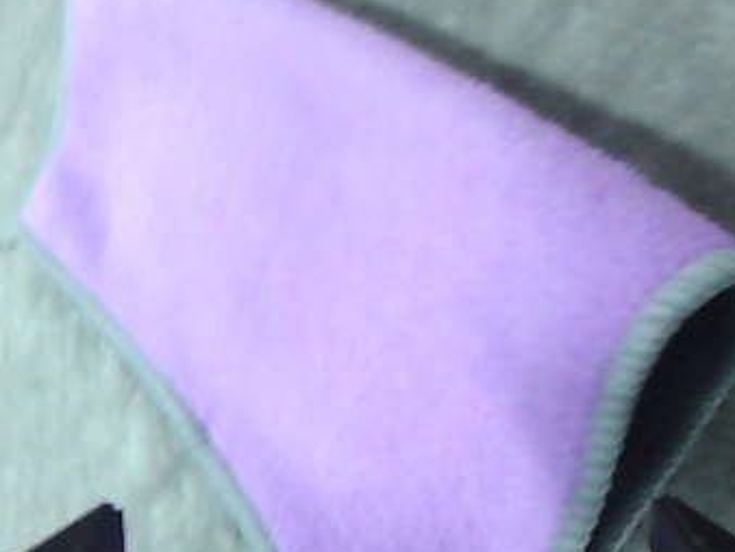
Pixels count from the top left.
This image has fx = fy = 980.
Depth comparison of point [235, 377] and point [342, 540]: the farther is point [235, 377].
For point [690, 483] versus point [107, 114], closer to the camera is point [690, 483].
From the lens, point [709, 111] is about 166 mm away.
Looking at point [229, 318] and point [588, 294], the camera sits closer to point [588, 294].
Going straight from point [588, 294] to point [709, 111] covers 40 mm.
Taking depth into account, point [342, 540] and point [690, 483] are 73 mm apart.
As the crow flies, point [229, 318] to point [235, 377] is 16 mm.
